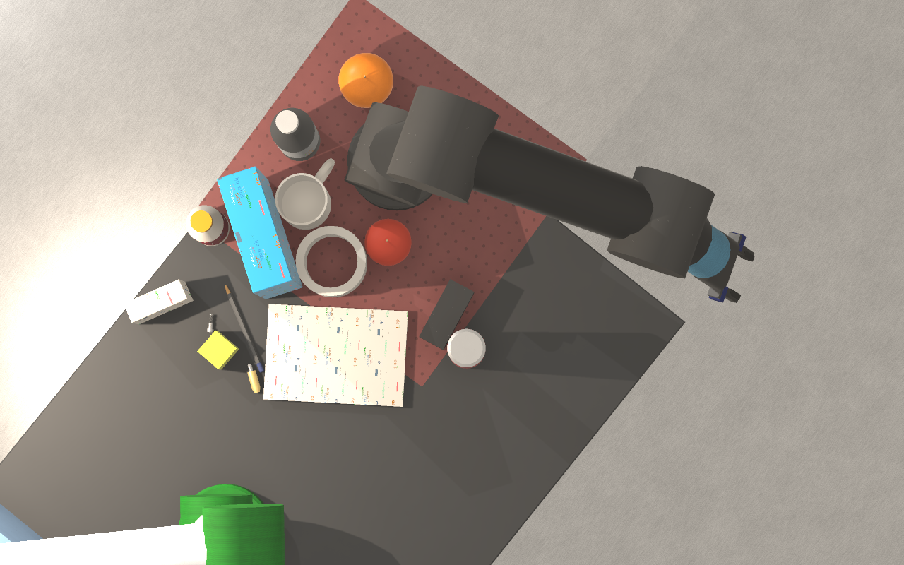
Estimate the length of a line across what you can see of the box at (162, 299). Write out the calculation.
Actual span ≈ 9.0 cm
Edge pixels: (129, 314), (188, 289)
Span in the image = sqrt((188 - 129)^2 + (314 - 289)^2) = 64 px
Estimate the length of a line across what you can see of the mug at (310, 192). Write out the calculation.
Actual span ≈ 7.7 cm
Edge pixels: (277, 190), (329, 194)
Span in the image = sqrt((329 - 277)^2 + (194 - 190)^2) = 52 px
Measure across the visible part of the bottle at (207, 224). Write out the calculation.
Actual span ≈ 5.0 cm
Edge pixels: (197, 240), (217, 210)
Span in the image = sqrt((217 - 197)^2 + (240 - 210)^2) = 36 px
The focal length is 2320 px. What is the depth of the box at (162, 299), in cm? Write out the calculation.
Depth = focal length * actual span / span in the image = 2320 * 9.0 / 64 = 326.2 cm
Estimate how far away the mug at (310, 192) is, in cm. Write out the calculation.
Depth = focal length * actual span / span in the image = 2320 * 7.7 / 52 = 343.5 cm
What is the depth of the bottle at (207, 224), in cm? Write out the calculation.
Depth = focal length * actual span / span in the image = 2320 * 5.0 / 36 = 322.2 cm
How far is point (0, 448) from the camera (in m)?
4.25
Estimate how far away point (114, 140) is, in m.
4.28
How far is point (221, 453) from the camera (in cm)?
332.6
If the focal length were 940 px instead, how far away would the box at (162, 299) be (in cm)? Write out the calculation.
Depth = focal length * actual span / span in the image = 940 * 9.0 / 64 = 132.2 cm
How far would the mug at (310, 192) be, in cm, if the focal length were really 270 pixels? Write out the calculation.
Depth = focal length * actual span / span in the image = 270 * 7.7 / 52 = 40.0 cm
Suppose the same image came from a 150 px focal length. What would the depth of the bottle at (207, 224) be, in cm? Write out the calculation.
Depth = focal length * actual span / span in the image = 150 * 5.0 / 36 = 20.8 cm
